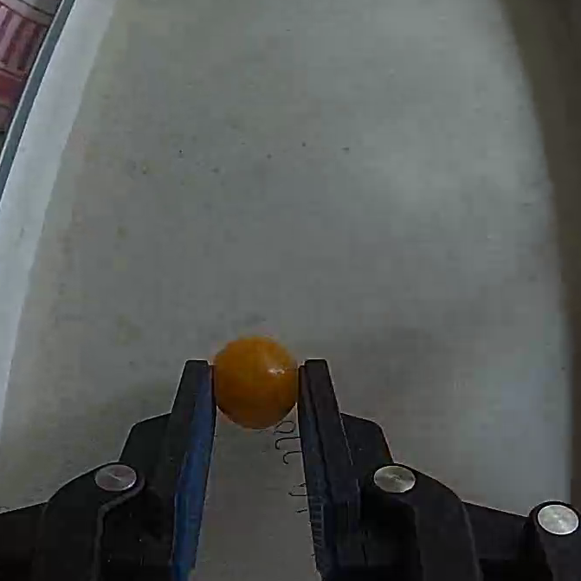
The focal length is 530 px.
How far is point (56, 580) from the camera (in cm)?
5.5
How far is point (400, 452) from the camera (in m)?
0.135
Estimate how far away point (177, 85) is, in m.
0.182
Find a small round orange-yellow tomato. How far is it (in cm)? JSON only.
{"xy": [255, 382], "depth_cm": 11.4}
